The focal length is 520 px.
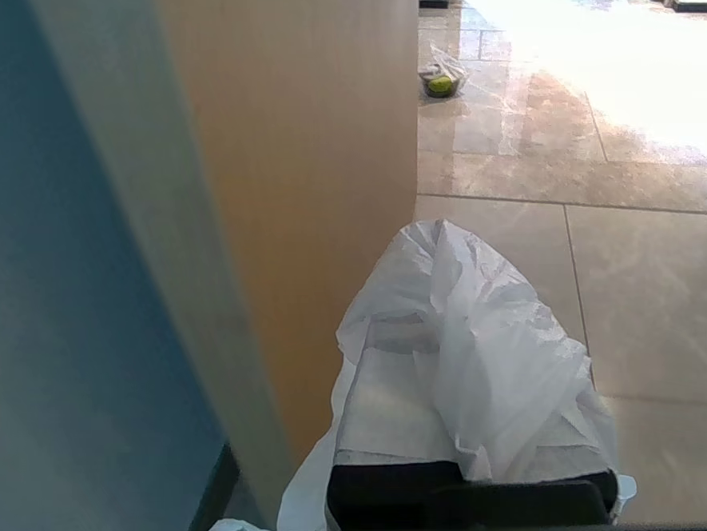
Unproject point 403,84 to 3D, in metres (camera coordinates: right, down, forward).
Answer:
(0.095, -0.344, 0.985)

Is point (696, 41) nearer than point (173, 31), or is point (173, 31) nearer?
point (173, 31)

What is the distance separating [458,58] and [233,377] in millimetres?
2139

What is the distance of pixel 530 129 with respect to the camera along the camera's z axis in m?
1.704

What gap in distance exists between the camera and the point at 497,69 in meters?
2.119

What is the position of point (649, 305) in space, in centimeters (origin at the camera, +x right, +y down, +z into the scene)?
(63.3, 8.7, 107.5)

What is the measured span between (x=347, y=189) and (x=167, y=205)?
0.317 m

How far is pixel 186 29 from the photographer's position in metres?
0.248

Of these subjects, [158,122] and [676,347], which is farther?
[676,347]

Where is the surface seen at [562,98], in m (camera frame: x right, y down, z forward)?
(0.769, -0.614, 1.873)

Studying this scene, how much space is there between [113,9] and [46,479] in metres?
0.420

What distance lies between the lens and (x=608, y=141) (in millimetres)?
1609

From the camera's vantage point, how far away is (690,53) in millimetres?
2147

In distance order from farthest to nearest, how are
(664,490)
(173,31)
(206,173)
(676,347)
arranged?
(676,347)
(664,490)
(206,173)
(173,31)

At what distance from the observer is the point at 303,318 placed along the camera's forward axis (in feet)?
1.495

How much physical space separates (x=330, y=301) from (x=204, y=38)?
1.079ft

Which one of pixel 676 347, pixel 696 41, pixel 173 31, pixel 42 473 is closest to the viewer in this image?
pixel 173 31

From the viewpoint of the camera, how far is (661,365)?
37.81 inches

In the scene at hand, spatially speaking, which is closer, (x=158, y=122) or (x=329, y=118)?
(x=158, y=122)

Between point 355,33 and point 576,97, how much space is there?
1566 mm

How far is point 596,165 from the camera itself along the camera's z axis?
4.968 ft

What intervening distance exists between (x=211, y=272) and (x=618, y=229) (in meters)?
1.223

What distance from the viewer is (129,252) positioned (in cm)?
55.7
